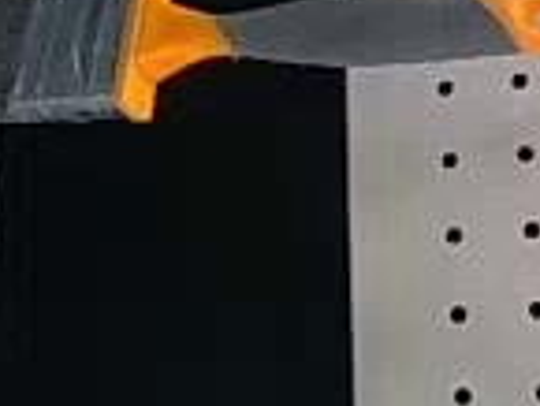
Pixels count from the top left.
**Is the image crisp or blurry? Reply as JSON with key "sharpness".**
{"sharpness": "blurry"}

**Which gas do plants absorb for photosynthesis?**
Carbon dioxide

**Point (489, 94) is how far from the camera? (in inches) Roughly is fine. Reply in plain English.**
Around 13 in.

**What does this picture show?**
An orange and grey brush-like tool lies across the top, above a black area and a light grey panel with rows of dark holes.

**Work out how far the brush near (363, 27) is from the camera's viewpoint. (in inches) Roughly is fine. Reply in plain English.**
The camera is 9 in from the brush near (363, 27).

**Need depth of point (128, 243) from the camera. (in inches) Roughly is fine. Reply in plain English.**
Roughly 17 in from the viewpoint.

